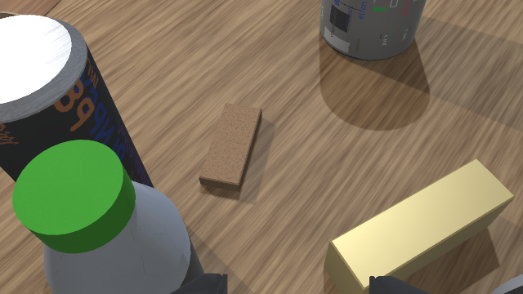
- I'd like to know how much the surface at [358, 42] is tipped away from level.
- roughly 90 deg
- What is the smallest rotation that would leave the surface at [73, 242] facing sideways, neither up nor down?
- roughly 0 deg
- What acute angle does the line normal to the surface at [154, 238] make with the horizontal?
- roughly 23 deg
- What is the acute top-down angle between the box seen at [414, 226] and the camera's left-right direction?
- roughly 29 deg
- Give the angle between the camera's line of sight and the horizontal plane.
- roughly 56 deg
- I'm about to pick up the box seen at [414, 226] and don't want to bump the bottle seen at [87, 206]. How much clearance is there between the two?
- roughly 62mm
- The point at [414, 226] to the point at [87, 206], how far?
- roughly 160mm
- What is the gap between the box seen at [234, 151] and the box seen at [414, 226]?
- roughly 68mm
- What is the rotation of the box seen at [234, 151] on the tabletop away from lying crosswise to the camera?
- roughly 77 deg
